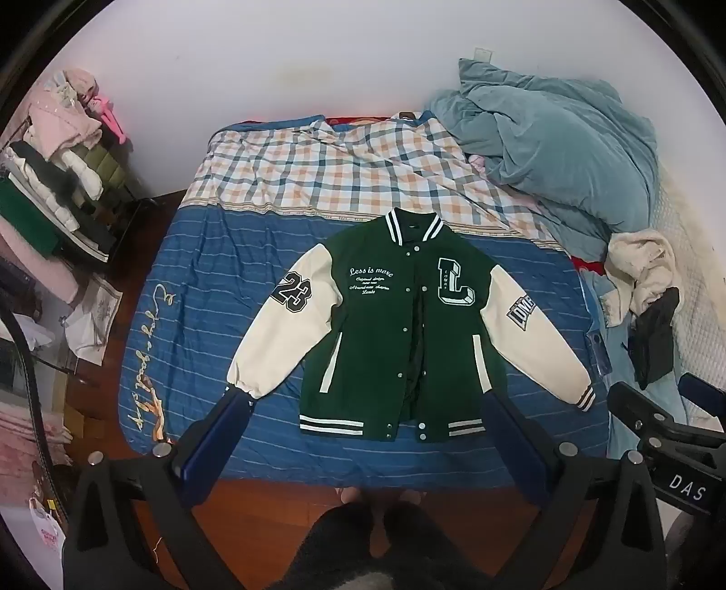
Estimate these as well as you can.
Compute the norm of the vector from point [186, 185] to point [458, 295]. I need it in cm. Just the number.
183.6
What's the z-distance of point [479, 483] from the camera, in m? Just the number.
0.548
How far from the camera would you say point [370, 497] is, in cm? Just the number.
91.7
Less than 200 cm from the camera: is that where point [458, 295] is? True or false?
True.
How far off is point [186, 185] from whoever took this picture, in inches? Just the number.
58.7
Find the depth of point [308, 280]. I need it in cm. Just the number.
76.8
